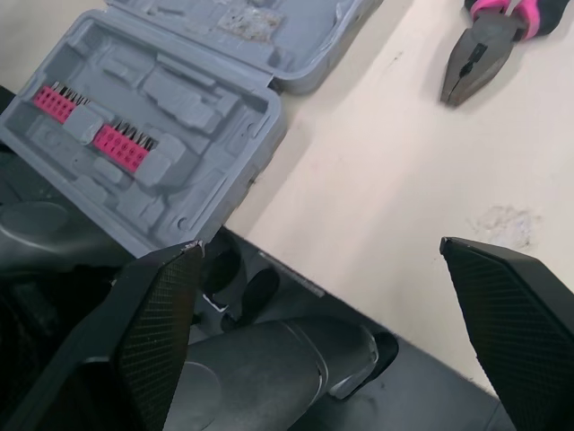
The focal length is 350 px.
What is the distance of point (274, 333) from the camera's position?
32.3 centimetres

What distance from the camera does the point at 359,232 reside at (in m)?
0.192

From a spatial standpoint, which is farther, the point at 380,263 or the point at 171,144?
the point at 171,144

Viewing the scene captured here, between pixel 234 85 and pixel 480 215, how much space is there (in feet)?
0.527

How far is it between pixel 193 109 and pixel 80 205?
0.303 feet

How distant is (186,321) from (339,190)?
0.438 ft

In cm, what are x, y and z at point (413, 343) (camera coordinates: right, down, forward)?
(6.1, 6.1, 17.0)

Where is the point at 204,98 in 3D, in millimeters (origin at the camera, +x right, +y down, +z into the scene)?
(-55, -77, 224)

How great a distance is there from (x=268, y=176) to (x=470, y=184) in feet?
0.371

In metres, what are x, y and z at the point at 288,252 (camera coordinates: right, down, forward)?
(0.000, 0.019, 0.198)

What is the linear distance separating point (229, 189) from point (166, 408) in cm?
13.6

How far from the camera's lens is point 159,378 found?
6.9 cm

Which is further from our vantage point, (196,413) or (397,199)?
(196,413)

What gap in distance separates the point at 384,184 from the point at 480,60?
85mm

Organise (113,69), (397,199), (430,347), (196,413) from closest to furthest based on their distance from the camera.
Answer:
(430,347) → (397,199) → (196,413) → (113,69)

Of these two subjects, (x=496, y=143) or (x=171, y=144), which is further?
(x=171, y=144)

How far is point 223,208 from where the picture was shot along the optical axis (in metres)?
0.202

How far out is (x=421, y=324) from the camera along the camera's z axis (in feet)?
0.566

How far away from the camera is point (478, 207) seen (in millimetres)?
181

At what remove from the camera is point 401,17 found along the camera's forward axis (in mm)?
223

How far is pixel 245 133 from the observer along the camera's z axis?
21.3cm

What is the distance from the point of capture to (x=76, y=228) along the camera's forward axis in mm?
345

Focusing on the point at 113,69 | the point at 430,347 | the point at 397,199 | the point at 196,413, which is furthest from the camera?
the point at 113,69
